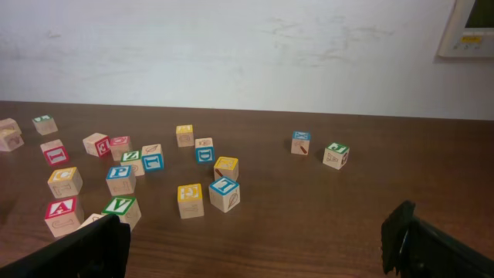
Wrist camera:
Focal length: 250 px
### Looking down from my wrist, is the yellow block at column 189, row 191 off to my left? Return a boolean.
True

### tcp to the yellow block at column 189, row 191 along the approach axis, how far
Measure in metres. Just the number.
0.199

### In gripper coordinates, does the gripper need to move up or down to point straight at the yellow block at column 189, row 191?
down

